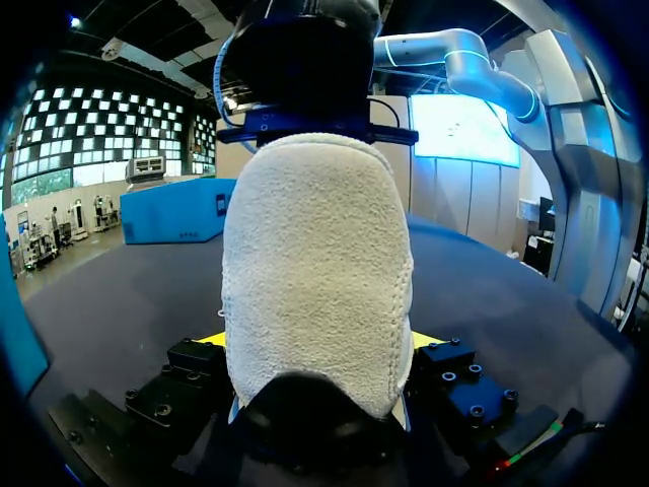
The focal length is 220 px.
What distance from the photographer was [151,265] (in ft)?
0.929

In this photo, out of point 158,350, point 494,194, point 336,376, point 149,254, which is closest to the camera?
point 336,376

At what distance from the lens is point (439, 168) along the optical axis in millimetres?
1957

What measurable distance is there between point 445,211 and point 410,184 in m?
0.523

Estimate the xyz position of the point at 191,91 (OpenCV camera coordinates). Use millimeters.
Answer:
(-4133, -4919, 4407)

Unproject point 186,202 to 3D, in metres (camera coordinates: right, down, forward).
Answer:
(-0.299, -0.101, 0.394)

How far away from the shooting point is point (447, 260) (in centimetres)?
31.5

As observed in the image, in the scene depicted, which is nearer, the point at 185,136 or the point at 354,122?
the point at 354,122

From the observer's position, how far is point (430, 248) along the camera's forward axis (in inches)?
14.98

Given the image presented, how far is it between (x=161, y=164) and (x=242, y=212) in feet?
11.359

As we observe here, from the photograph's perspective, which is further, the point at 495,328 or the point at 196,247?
the point at 196,247

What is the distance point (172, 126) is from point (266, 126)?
7.542m

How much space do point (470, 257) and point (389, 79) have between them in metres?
5.977

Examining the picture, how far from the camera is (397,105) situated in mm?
1797

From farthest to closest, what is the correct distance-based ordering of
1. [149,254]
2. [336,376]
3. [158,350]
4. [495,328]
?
[149,254] → [495,328] → [158,350] → [336,376]

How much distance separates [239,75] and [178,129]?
761.6 centimetres

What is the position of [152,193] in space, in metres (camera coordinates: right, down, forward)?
(-0.404, -0.131, 0.379)

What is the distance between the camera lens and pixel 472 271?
266mm

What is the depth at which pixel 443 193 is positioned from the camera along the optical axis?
2.042 m

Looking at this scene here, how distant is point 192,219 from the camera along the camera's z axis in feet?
1.338

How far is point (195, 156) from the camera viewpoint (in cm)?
561.2

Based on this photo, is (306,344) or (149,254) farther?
(149,254)

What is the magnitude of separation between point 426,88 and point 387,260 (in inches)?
229.57
